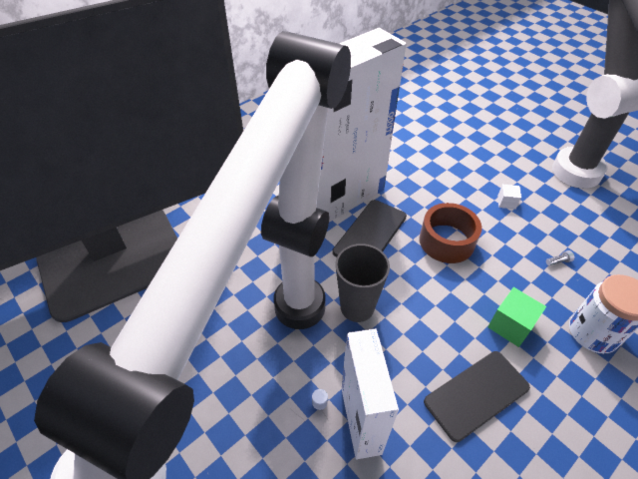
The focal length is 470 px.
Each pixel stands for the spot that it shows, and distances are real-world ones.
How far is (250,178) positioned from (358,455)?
0.396 meters

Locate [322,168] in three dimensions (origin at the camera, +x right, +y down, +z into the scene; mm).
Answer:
(5, -112, 735)

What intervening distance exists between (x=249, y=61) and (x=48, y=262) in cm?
58.2

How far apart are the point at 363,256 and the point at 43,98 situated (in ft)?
1.498

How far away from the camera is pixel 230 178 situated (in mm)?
357

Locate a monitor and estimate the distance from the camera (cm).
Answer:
[110, 140], 63.7 cm

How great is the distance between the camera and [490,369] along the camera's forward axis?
0.661 meters

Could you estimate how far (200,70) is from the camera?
2.086 feet

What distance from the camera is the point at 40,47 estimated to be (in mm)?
520

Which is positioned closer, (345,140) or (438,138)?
(345,140)

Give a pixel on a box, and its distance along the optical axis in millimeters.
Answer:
[368, 394], 483 millimeters

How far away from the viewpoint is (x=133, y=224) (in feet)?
2.730

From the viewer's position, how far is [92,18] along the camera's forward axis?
0.527 m

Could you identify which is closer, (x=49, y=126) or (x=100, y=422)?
(x=100, y=422)

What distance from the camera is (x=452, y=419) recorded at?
61.7 centimetres

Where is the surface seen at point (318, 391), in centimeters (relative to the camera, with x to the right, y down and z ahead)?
(-0.1, 20.3, 62.6)

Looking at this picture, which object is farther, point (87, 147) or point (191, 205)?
point (191, 205)

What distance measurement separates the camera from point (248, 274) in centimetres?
77.4

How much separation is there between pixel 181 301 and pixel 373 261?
1.376ft

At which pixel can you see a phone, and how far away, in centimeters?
(476,395), 63.7 centimeters
